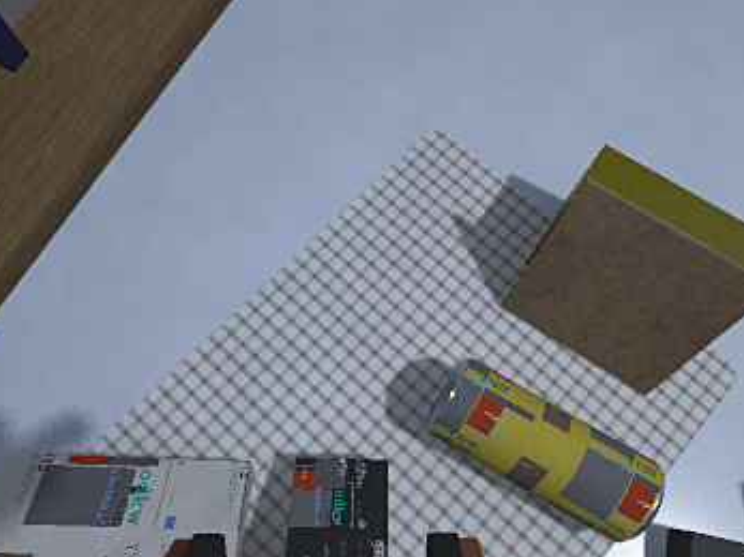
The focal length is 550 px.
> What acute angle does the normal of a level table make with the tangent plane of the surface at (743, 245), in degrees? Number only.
90
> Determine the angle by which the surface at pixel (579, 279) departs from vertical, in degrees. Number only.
27
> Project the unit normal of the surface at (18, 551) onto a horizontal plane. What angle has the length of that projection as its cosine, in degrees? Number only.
68
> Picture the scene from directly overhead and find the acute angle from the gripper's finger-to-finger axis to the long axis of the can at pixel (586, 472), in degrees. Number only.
30
